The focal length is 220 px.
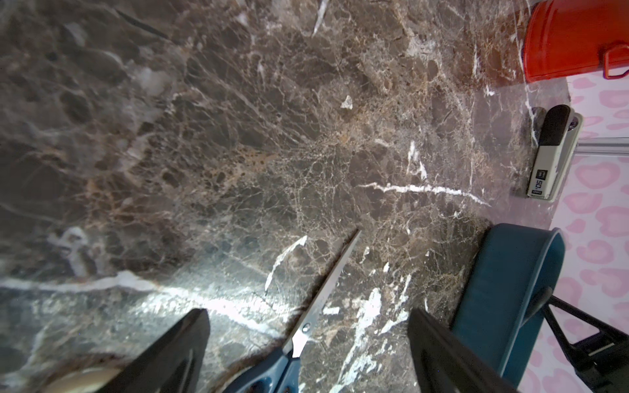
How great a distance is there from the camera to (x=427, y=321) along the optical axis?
0.09 m

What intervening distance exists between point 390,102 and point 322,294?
147 mm

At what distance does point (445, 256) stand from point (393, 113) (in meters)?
0.19

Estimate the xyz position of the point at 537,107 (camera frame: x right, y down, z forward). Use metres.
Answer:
(0.360, -0.131, 0.344)

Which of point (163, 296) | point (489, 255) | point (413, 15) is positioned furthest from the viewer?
point (489, 255)

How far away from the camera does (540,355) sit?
1.878ft

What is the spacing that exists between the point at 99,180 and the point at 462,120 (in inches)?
11.67

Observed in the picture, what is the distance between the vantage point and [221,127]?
11.1 centimetres

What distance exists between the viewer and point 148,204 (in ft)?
0.33

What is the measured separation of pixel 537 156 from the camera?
0.38 metres

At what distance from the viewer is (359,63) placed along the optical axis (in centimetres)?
14.9

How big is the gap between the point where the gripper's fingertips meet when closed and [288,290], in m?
0.06

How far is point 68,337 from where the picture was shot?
9.4cm

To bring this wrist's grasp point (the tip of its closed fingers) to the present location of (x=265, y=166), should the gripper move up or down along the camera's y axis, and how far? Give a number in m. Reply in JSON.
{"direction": "up", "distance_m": 0.066}

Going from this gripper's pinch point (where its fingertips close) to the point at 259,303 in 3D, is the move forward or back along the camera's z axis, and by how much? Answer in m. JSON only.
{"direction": "forward", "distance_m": 0.047}

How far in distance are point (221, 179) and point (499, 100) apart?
33.9cm

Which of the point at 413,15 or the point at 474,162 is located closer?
the point at 413,15

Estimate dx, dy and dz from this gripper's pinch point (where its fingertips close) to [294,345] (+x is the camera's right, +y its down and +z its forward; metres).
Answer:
(-0.009, 0.050, 0.064)

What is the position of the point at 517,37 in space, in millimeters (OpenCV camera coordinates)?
(254, -180, 265)

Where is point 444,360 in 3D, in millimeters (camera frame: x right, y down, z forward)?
(47, 52, 75)

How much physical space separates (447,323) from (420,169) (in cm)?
23.7

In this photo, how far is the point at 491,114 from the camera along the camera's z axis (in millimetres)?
268

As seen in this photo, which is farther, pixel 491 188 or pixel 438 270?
pixel 491 188

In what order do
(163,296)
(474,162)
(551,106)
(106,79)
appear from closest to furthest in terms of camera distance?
(106,79), (163,296), (474,162), (551,106)

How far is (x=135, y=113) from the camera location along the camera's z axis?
93 mm

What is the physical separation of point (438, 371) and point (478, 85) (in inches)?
10.65

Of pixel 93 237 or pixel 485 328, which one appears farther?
pixel 485 328
